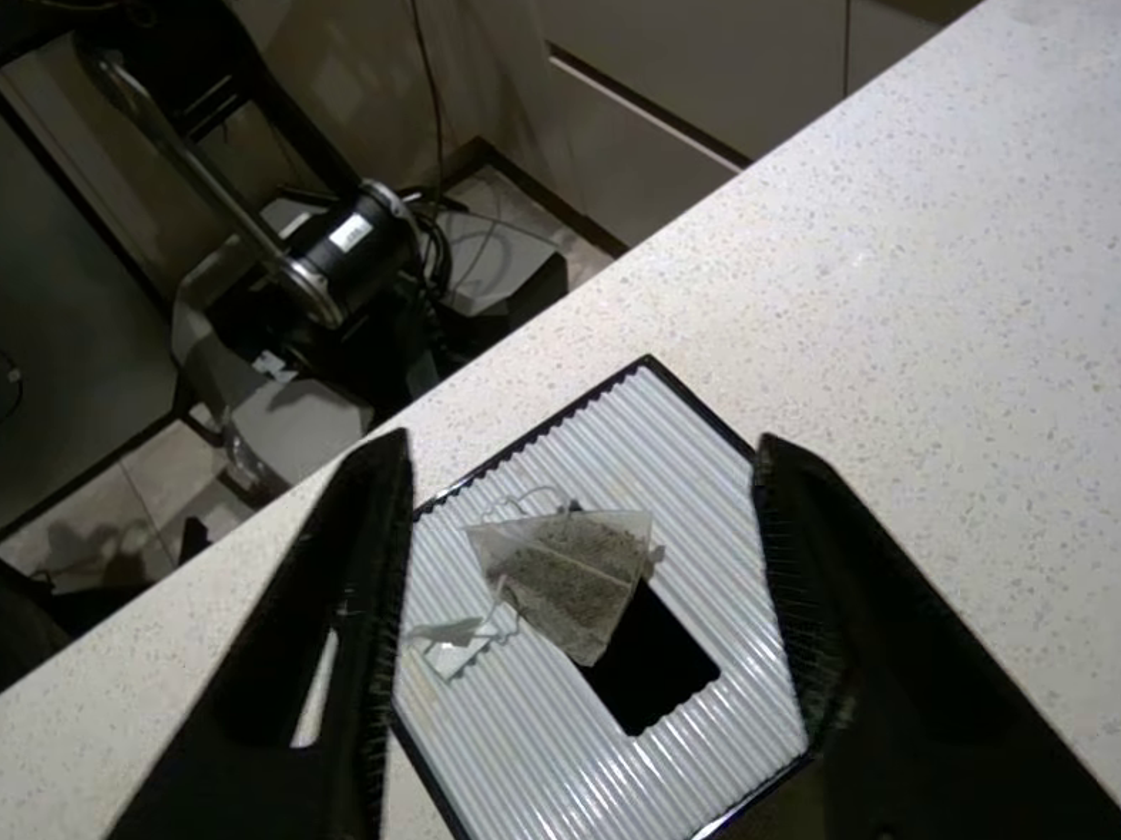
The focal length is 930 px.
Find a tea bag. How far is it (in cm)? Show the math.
Pixel: (564, 558)
Endpoints: (488, 585), (634, 588)
Span in the image = sqrt((634 - 488)^2 + (588 - 585)^2) = 146 px
True span: about 4.2 cm
Distance = focal length * true span / span in the image = 930 * 4.2 / 146 = 26.8 cm
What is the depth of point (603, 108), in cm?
134.2
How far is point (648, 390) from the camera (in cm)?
29.6
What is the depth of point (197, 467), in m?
1.747
